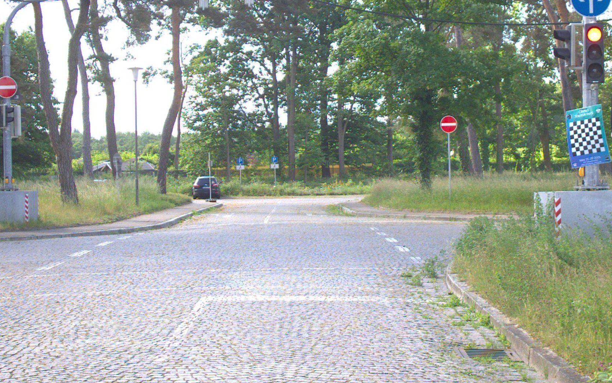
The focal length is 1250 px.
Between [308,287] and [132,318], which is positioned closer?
[132,318]

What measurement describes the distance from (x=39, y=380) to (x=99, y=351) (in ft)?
4.46

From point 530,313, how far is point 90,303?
558 centimetres

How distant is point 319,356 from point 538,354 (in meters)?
1.86

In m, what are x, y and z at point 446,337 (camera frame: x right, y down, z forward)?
(1.32, 1.36, 11.76)

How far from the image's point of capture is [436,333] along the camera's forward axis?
1206cm

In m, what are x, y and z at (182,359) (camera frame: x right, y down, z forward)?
(-1.00, 1.35, 10.10)

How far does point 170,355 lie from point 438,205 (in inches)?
1363

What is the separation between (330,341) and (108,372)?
2416 millimetres

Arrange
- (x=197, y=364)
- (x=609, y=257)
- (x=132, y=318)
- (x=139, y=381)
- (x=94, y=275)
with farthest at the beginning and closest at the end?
1. (x=94, y=275)
2. (x=609, y=257)
3. (x=132, y=318)
4. (x=197, y=364)
5. (x=139, y=381)

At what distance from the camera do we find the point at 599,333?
32.1 ft

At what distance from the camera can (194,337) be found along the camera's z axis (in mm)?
11322

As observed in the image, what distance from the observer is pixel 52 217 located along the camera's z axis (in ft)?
120

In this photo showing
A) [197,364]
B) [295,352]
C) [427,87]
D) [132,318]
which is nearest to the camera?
[197,364]

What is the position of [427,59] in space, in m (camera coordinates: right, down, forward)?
(4.36, -4.68, 44.85)

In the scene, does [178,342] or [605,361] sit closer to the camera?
[605,361]

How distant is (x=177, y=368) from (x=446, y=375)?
2.05 meters

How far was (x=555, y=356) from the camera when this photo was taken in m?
10.2

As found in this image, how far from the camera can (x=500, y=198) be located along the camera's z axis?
41.6 meters

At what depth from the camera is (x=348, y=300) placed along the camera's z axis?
14.7 m

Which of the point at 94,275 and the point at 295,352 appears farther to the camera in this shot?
the point at 94,275

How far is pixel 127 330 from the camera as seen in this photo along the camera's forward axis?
39.4 ft

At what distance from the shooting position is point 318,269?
19.0 m
